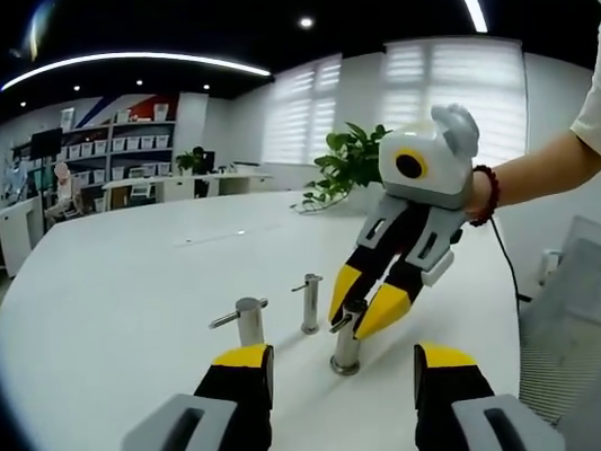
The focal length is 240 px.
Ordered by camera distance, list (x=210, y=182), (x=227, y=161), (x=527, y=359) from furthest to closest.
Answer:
(x=227, y=161)
(x=210, y=182)
(x=527, y=359)

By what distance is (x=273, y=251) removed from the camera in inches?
17.93

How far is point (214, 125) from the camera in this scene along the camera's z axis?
5232mm

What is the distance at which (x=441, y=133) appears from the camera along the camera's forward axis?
143mm

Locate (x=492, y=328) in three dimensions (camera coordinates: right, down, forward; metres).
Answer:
(0.240, 0.131, 0.210)

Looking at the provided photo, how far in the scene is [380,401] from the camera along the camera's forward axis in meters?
0.141

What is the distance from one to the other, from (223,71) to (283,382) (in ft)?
18.789

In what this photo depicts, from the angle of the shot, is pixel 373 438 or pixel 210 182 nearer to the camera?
pixel 373 438

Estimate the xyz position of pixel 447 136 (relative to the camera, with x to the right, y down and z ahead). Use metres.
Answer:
(0.104, -0.068, 0.143)

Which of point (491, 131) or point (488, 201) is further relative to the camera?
point (491, 131)

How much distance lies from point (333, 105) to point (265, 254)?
329.4 centimetres

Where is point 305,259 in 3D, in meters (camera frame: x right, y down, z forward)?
(0.008, 0.061, 0.424)

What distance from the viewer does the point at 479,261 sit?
0.453 metres

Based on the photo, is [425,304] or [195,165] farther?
[195,165]

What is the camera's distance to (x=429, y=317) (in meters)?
0.250

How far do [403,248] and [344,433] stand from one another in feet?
0.531

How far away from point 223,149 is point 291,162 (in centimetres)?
252.3

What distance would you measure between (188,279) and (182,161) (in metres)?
3.305

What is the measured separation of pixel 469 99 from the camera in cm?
176.3

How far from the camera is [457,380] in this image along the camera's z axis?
0.193ft

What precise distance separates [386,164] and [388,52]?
3.285 meters

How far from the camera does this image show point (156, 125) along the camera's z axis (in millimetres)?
4208

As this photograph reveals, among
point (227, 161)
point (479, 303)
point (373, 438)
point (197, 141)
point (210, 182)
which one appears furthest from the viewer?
point (227, 161)
